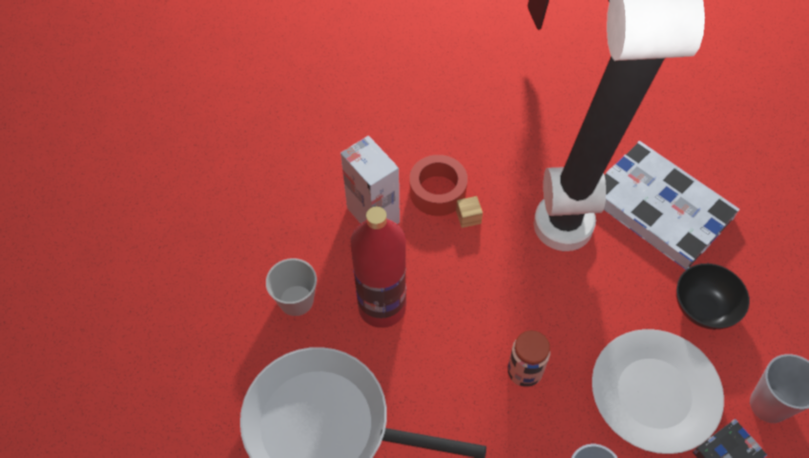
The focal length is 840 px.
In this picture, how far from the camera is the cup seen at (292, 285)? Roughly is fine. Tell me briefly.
Close to 5 ft.
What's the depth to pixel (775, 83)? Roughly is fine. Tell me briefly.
6 ft from the camera.
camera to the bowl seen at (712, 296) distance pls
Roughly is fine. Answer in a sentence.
The bowl seen at (712, 296) sits about 5 ft away.
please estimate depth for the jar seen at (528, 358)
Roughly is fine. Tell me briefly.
Close to 4 ft.
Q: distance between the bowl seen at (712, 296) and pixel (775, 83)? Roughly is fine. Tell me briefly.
Somewhere around 2 ft.
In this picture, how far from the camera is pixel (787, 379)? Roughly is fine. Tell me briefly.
Around 5 ft.
